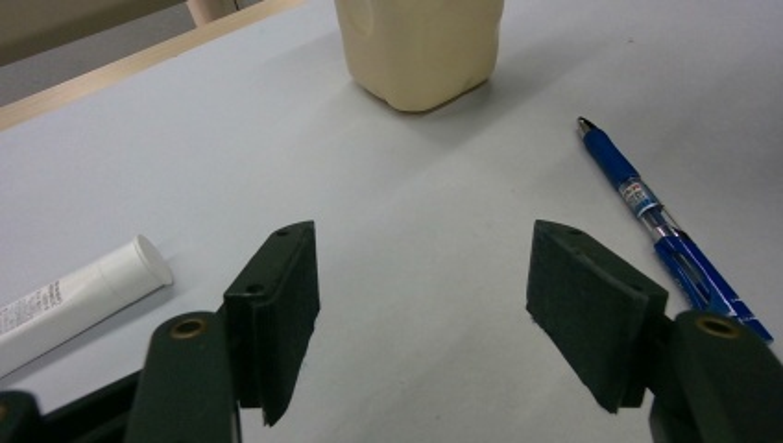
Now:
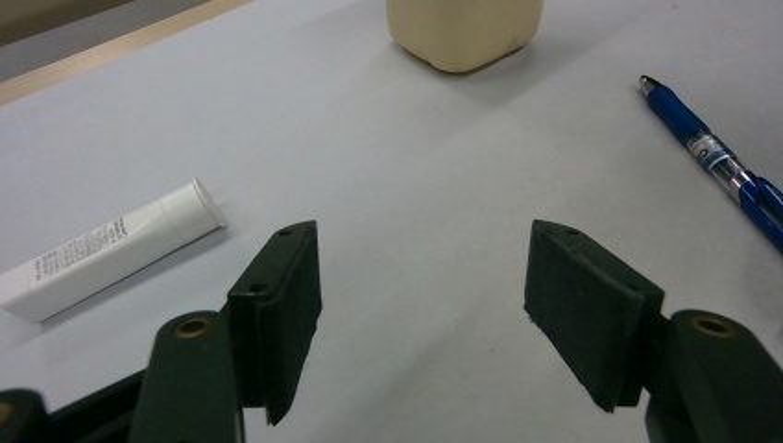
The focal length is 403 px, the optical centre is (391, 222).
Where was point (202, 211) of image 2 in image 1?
[143, 270]
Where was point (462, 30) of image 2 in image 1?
[415, 73]
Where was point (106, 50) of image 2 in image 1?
[68, 89]
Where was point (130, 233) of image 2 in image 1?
[65, 298]
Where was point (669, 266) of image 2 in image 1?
hidden
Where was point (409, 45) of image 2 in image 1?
[367, 84]
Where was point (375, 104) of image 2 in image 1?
[333, 146]
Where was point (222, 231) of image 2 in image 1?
[167, 289]
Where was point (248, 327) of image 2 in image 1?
on the gripper
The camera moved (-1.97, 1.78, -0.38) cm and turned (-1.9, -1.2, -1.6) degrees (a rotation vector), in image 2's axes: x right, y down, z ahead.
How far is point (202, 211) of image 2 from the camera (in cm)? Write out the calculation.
Same point in image 1: (143, 270)
Lens distortion: small
Corrected for the turn = (143, 270) rotated by (1.9, 1.2, 1.6) degrees = (154, 249)
Disparity in x = 154 - 202 = -48 px
Pixels from centre = 154 - 391 = -237 px
Depth = (focal length · move right - pixels from centre · move ahead) / disparity = (403 · (-1.97) - (-237) · (-0.38)) / (-48) = (-793.91 - 90.06) / (-48) = -883.97 / (-48) = 18.4 cm
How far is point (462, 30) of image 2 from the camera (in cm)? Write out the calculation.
Same point in image 1: (415, 73)
Lens distortion: small
Corrected for the turn = (415, 73) rotated by (1.9, 1.2, 1.6) degrees = (428, 58)
Disparity in x = 428 - 462 = -34 px
Pixels from centre = 428 - 391 = 37 px
Depth = (focal length · move right - pixels from centre · move ahead) / disparity = (403 · (-1.97) - 37 · (-0.38)) / (-34) = (-793.91 - (-14.06)) / (-34) = -779.85 / (-34) = 22.9 cm
